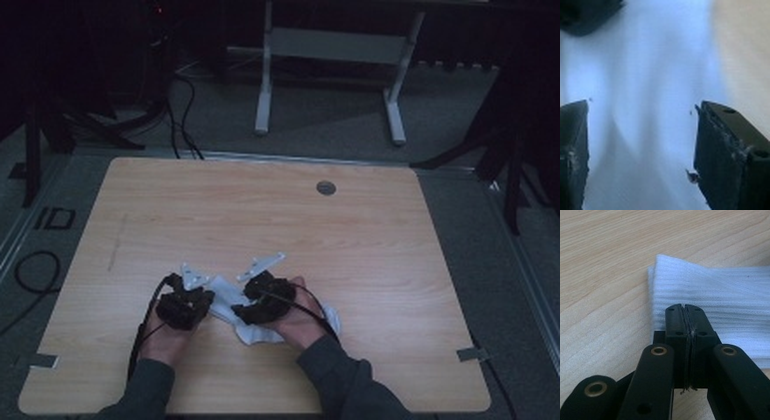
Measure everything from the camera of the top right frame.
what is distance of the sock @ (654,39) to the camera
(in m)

0.148 m

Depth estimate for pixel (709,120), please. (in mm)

95 mm

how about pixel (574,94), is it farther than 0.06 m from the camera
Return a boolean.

True

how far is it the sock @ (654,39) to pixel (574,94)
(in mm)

42 mm

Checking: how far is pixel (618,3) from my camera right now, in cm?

13.3 cm

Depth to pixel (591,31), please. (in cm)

13.9 cm

